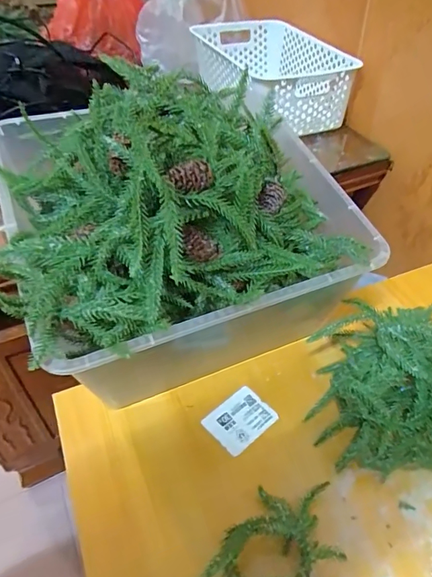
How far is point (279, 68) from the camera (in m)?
0.777
